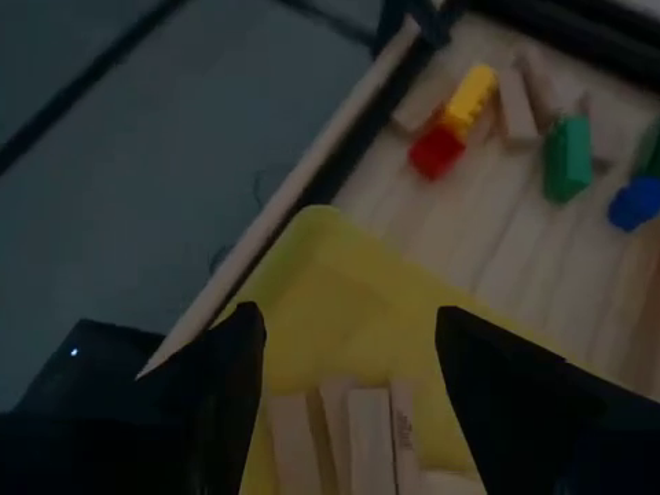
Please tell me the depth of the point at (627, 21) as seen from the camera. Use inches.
17.5 in.
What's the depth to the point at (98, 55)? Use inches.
58.0 in.
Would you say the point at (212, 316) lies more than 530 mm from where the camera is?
No.
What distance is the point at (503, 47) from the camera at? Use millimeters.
438 mm.
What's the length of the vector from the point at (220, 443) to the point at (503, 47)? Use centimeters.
47.2 cm.
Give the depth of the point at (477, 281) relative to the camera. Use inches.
13.6 in.
